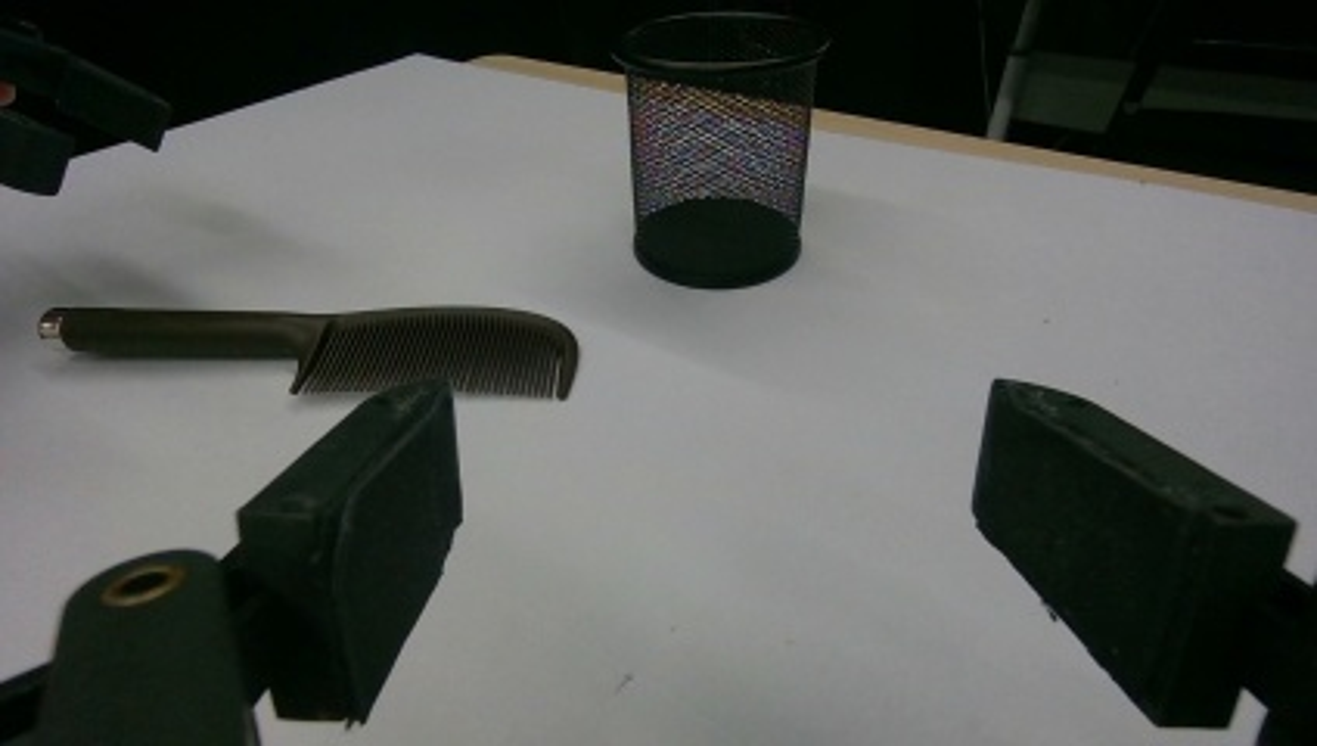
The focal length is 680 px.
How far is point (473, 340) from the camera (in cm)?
27.7
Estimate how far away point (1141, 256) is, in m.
0.32
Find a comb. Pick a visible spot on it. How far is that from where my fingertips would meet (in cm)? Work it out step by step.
Where the fingertips would meet: pixel (710, 411), depth ≈ 11.2 cm
Comb: pixel (501, 349), depth ≈ 27.3 cm
Ahead = object depth - fingertip depth = 27.3 - 11.2 = 16.1 cm
Right of the fingertips ≈ -7.1 cm
Down from the fingertips ≈ -1.5 cm
Straight-line distance = sqrt(ahead^2 + right^2 + down^2) = sqrt(16.1^2 + (-7.1)^2 + (-1.5)^2) = 17.7 cm
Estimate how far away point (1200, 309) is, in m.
0.28
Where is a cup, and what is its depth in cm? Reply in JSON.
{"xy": [719, 69], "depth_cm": 24.4}
